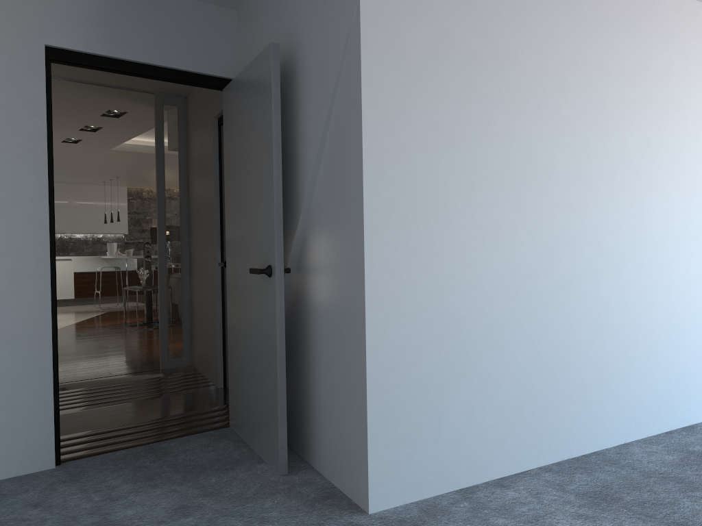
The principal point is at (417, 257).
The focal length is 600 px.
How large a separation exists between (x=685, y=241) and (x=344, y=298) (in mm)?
2110

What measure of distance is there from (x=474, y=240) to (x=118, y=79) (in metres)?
3.83

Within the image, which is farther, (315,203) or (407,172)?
(315,203)

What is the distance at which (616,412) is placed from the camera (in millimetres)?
3196

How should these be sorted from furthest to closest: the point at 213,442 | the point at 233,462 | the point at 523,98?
1. the point at 213,442
2. the point at 233,462
3. the point at 523,98

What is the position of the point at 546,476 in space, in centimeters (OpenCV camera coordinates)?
(60, 101, 278)

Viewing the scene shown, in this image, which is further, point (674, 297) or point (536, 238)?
point (674, 297)

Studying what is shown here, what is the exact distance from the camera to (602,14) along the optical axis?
10.3ft

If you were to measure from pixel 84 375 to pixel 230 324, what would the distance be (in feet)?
8.26

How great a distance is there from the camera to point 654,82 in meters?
3.35

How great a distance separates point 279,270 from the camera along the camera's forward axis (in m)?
2.83

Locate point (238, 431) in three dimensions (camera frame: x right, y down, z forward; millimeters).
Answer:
(-1022, 997, 3450)

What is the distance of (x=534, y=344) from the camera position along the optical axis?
9.45 feet

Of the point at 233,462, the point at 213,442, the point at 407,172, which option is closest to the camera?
the point at 407,172

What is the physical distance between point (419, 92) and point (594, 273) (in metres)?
1.32

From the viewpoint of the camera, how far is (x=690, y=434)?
336cm

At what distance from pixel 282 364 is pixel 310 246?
574mm

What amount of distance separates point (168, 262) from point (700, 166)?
4.44m

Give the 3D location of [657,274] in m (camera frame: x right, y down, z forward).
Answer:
(1.34, 0.10, 3.37)

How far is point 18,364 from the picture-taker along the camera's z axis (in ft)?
9.48

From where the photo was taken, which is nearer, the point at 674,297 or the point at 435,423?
the point at 435,423

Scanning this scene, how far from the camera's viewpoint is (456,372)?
2641mm

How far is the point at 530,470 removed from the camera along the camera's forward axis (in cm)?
286
